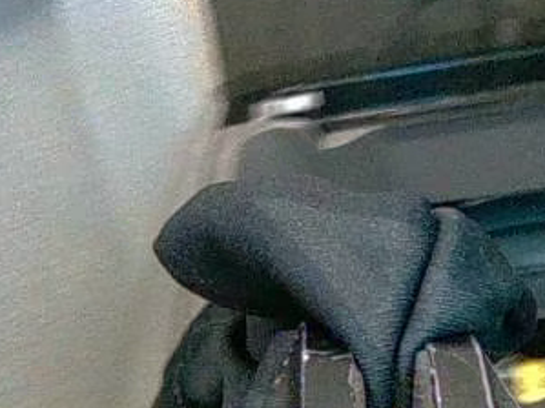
Input: How far would I have to move to get from point (427,330) to the dark garment at pixel (349,250) in a straight line (cm)? Number only.
Output: 1.6
Input: How far does point (61,310) sit from point (354,359) (cm)? Number only.
Output: 51.6
Input: the depth at the dark garment at pixel (349,250) (cm)? Number only.
Output: 9.7
Input: At what distance from the camera does point (427,330) appear (cm)? Number only.
Output: 8.7
Input: Which one is more in the foreground, point (354,359) or point (61,310)?
Output: point (354,359)
Input: Compare point (338,235) with point (356,401): which one is closer to the camera?
Output: point (356,401)
Input: Point (279,381) — depth (cm)? Number only.
Output: 8.4
Input: From this vantage point, how far off is point (524,113) (cm)? Number only.
Output: 50.0
